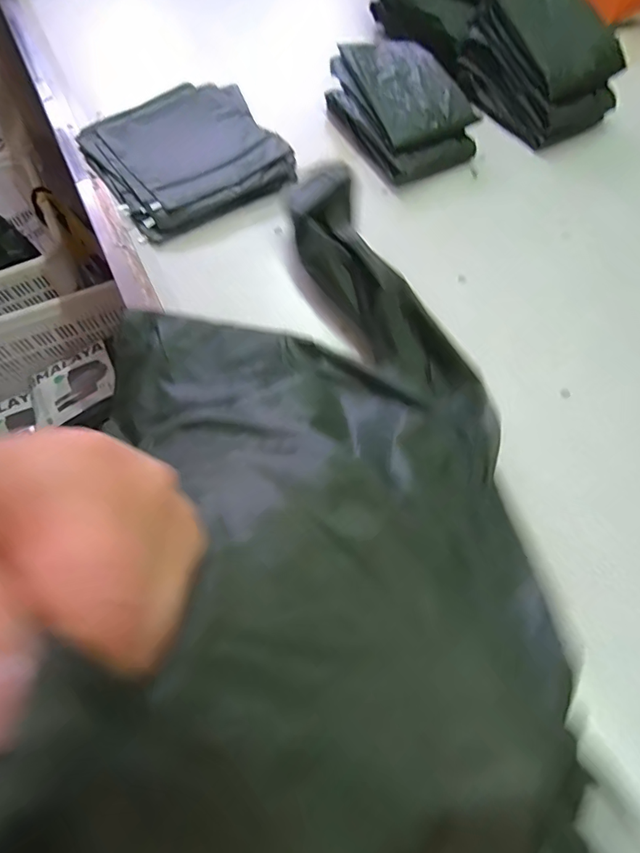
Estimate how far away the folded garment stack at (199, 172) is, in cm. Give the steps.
Edge pixels: (120, 205), (276, 133)
True span ≈ 33.3 cm
Span in pixels = sqrt((276 - 120)^2 + (205 - 133)^2) = 172 px
Focal length ≈ 440 px
Depth = focal length * true span / span in pixels = 440 * 33.3 / 172 = 85.2 cm
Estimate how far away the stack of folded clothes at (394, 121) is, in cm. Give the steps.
Edge pixels: (343, 43), (451, 168)
True span ≈ 32.5 cm
Span in pixels = sqrt((451 - 343)^2 + (168 - 43)^2) = 165 px
Depth = focal length * true span / span in pixels = 440 * 32.5 / 165 = 86.7 cm
